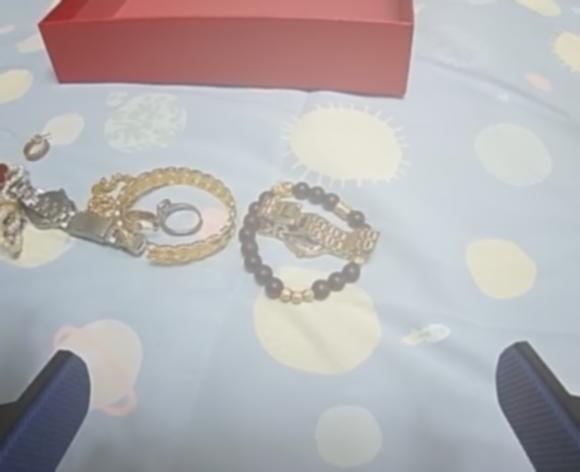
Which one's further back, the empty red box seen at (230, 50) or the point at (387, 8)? The point at (387, 8)
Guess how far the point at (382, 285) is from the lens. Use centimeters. 21.0cm
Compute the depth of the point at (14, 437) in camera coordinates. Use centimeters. 7.3cm
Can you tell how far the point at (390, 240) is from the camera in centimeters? 22.5cm
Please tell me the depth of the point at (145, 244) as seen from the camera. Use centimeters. 22.7cm
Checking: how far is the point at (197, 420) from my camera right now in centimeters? 17.6cm
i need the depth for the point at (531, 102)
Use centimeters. 28.5cm
